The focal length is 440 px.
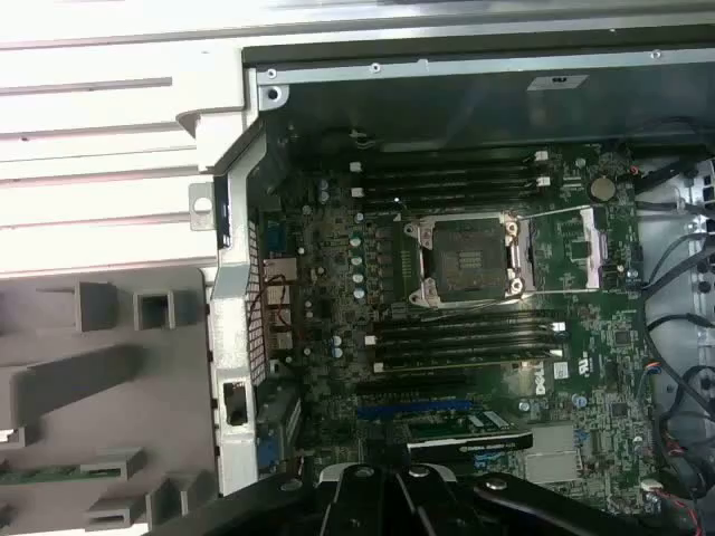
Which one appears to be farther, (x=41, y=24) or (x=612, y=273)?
(x=41, y=24)

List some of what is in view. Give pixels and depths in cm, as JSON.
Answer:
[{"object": "case wall", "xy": [229, 290], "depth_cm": 20.8}, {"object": "tray", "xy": [101, 381], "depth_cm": 32.0}]

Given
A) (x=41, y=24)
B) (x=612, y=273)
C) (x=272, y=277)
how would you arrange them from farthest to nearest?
1. (x=41, y=24)
2. (x=612, y=273)
3. (x=272, y=277)

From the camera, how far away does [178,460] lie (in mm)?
362

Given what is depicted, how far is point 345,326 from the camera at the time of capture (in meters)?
0.356

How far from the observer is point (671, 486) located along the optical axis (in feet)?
1.152

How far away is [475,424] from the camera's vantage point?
302 mm

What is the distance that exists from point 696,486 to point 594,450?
79mm

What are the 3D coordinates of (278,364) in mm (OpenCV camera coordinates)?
(-60, 70, 337)

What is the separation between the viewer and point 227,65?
20.8cm

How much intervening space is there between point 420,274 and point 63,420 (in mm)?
318

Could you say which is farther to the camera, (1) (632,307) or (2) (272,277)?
(1) (632,307)

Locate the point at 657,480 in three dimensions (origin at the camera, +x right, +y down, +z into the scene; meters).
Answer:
(0.245, 0.169, 0.357)

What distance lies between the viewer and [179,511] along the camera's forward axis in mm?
343

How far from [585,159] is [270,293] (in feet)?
0.920

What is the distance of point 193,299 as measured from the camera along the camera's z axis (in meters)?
0.368

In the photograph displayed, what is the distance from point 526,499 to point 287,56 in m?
0.203

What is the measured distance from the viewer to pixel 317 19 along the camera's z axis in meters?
0.383
